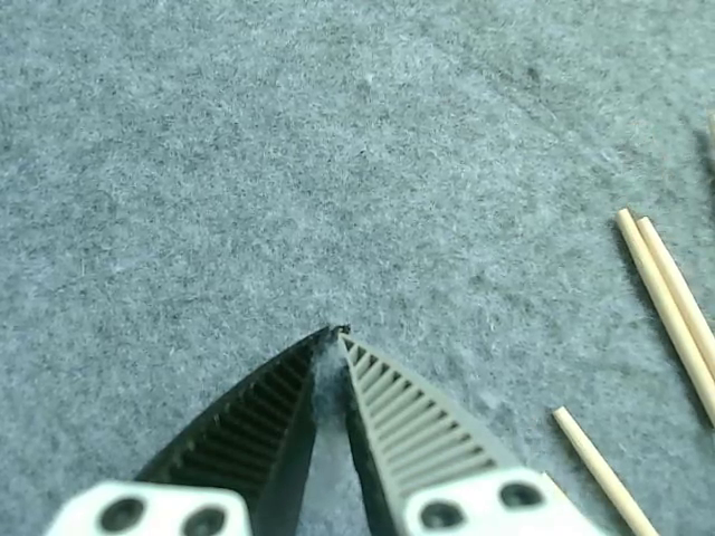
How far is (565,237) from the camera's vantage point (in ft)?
0.567

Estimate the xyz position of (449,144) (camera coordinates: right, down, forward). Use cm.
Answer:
(3.3, -4.5, 18.3)

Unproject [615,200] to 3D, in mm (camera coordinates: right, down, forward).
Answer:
(89, -23, 175)

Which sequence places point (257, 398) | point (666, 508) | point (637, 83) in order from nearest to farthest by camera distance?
point (257, 398) < point (666, 508) < point (637, 83)

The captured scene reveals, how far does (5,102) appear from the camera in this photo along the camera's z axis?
0.649 ft

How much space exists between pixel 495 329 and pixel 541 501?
0.311 ft

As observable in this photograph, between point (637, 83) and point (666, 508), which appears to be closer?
point (666, 508)

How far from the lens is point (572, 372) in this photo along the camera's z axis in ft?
0.537

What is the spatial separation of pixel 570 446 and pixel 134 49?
213mm

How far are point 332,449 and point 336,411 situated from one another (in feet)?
0.050

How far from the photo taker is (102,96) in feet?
0.642

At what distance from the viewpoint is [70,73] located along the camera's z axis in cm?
19.9

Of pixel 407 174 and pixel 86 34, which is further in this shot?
pixel 86 34

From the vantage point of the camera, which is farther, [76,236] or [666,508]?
[76,236]

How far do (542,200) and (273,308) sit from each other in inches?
3.97

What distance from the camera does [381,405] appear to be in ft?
0.345

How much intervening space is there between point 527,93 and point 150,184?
0.467ft

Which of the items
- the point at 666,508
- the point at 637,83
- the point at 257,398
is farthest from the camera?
the point at 637,83

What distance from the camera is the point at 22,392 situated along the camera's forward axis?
173 millimetres

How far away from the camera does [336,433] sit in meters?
0.161

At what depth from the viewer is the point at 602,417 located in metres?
0.161

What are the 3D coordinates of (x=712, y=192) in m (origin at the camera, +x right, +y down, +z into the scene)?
(0.121, -0.026, 0.173)

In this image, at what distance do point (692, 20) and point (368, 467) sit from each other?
201 mm
